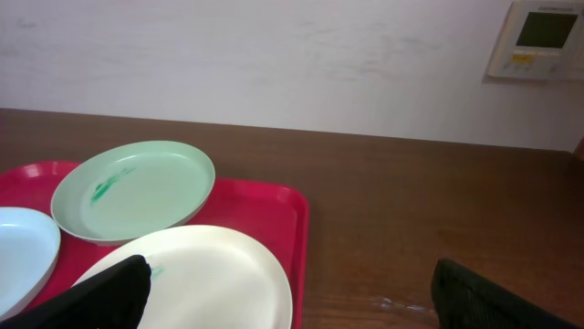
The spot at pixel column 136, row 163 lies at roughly 426 millimeters from the camera.
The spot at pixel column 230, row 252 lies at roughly 300 millimeters from the camera.
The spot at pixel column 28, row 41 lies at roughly 566 millimeters from the camera.
